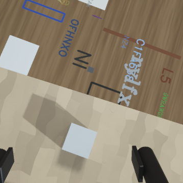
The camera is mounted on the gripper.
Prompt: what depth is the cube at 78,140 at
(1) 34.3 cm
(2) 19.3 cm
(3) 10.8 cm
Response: 2

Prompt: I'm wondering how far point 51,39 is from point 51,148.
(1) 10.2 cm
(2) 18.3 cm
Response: 1

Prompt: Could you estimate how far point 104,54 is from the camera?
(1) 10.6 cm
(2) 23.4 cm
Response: 2

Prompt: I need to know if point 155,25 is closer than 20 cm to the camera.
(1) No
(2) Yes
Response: 1

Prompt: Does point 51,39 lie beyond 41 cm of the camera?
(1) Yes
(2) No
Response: 2

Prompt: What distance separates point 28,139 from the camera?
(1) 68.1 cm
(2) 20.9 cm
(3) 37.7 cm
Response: 2

